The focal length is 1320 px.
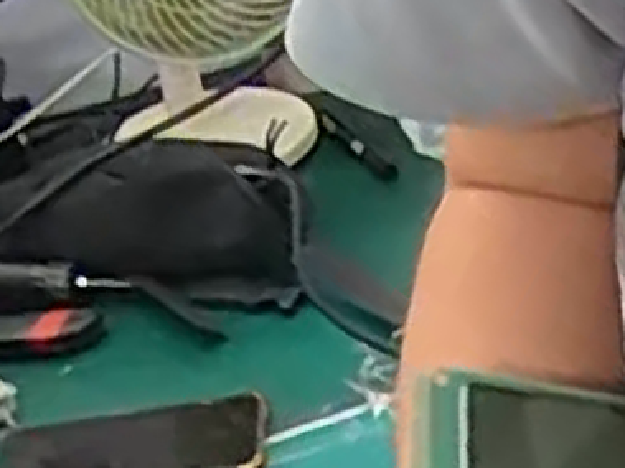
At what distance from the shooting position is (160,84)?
113.6cm

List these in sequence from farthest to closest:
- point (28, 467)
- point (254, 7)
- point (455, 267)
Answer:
1. point (254, 7)
2. point (28, 467)
3. point (455, 267)

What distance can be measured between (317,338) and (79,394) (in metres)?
0.159

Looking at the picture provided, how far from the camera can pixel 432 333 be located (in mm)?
399

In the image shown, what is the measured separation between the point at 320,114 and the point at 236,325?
0.295 meters

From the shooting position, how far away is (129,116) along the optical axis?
44.99 inches

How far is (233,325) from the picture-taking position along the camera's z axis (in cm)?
90.2

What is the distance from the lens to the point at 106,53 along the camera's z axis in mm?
1162

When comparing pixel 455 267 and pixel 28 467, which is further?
pixel 28 467

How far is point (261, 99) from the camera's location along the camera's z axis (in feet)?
3.836

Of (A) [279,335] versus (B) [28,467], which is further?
(A) [279,335]

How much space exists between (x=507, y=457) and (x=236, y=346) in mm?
523

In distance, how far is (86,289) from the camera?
957mm

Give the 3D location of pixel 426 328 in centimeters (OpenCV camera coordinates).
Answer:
(3.4, 2.9, 40.2)

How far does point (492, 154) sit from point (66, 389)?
0.516m

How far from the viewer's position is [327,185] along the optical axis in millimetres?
1106

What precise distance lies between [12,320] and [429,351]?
577mm

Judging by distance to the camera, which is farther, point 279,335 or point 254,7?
point 254,7

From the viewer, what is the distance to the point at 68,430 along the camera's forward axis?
827mm

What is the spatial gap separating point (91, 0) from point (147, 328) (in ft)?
0.803

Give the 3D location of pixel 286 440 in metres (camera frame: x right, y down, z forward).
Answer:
(-0.016, 0.119, 0.771)

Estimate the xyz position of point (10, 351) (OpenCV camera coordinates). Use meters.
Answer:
(-0.204, 0.080, 0.894)

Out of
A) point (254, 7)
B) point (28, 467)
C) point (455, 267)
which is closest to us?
point (455, 267)
